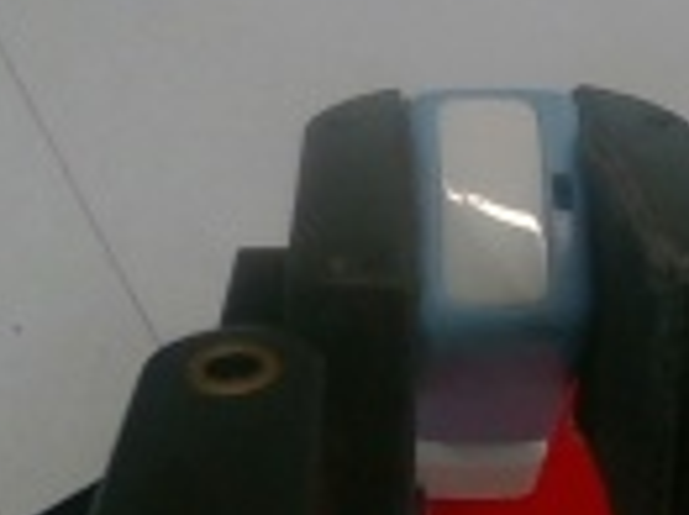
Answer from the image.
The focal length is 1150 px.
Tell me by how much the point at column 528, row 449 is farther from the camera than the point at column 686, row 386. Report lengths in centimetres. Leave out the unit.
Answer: 3.0
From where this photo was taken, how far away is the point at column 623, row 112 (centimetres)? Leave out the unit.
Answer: 9.4
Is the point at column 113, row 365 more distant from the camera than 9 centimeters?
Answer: Yes.
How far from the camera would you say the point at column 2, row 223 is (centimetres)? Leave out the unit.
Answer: 19.7
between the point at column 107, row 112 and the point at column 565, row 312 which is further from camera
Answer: point at column 107, row 112
